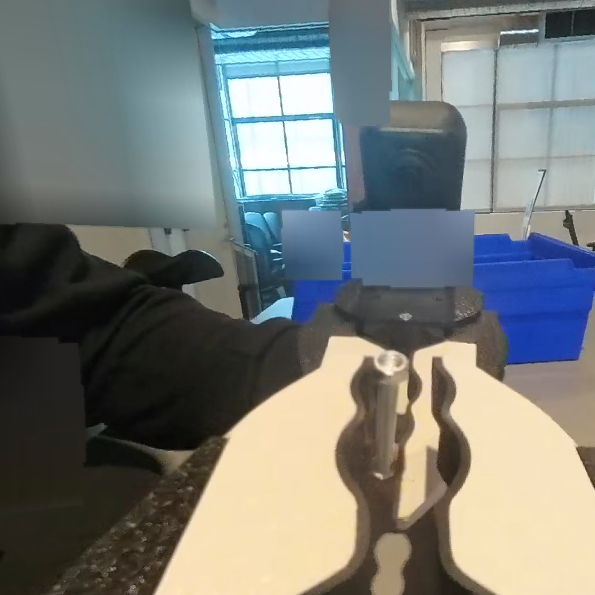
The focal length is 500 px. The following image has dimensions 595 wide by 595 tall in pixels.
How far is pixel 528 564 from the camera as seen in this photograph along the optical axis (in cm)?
5.9

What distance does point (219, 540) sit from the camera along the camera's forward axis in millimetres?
71

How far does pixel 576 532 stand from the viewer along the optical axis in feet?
0.204

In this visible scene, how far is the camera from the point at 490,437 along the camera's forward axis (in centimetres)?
8.5

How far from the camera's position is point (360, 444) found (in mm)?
99

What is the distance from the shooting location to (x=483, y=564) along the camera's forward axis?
0.060 meters

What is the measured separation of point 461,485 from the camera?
0.075 meters

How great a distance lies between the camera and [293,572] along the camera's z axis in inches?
2.52
